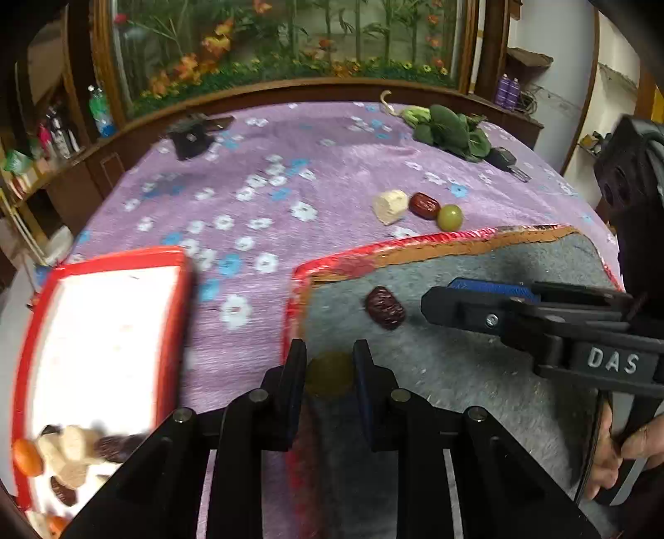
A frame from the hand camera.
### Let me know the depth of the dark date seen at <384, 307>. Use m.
The depth of the dark date seen at <384, 307> is 0.144m.

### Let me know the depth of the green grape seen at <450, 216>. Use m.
The depth of the green grape seen at <450, 216> is 0.198m.

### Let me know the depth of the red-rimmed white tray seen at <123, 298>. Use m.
The depth of the red-rimmed white tray seen at <123, 298> is 0.165m.

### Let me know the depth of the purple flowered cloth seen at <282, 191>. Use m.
The depth of the purple flowered cloth seen at <282, 191> is 0.249m.

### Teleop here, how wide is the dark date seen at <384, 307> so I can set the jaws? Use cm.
Side to side, the width of the dark date seen at <384, 307> is about 1.8cm.

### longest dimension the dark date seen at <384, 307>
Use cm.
Along its longest axis, the dark date seen at <384, 307> measures 2.6cm.

